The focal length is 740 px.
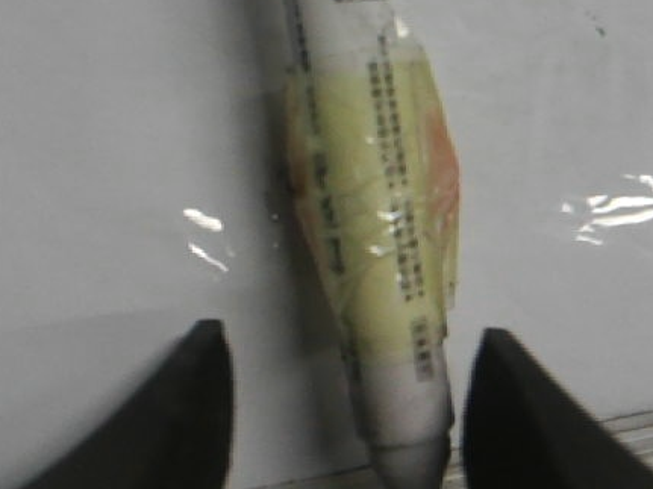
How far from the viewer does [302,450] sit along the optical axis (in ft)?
0.489

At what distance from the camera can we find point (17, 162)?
0.131 metres

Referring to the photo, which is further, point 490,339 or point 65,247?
point 65,247

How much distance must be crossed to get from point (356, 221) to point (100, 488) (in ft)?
0.194

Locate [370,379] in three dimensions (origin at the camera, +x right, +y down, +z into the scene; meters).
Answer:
(0.007, 0.022, 0.124)

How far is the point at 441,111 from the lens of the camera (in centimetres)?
14.4

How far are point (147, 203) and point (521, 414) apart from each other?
0.078 meters

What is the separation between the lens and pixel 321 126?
0.393 feet

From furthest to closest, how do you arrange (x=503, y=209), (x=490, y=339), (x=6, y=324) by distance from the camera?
1. (x=503, y=209)
2. (x=6, y=324)
3. (x=490, y=339)

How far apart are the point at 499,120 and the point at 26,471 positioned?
0.111m

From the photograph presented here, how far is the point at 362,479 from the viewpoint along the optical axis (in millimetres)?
151

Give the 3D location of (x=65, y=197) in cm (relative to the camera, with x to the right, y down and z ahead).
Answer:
(-4.6, -0.8, 13.4)

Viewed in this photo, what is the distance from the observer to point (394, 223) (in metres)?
0.120

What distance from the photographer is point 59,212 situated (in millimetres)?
134

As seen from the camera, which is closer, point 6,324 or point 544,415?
point 544,415

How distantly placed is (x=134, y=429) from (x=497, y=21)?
0.109 meters

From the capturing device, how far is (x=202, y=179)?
0.458 ft

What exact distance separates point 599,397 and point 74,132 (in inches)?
4.80

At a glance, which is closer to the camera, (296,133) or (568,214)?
(296,133)

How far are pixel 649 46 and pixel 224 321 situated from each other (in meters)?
0.109

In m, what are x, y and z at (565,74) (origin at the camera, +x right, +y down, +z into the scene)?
(0.051, -0.036, 0.156)

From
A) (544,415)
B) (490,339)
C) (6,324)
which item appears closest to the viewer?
(544,415)

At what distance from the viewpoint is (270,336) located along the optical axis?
0.146m
